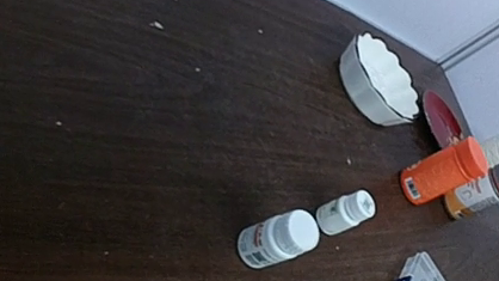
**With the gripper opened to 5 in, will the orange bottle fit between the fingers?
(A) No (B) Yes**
B

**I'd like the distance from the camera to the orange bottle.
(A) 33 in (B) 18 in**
B

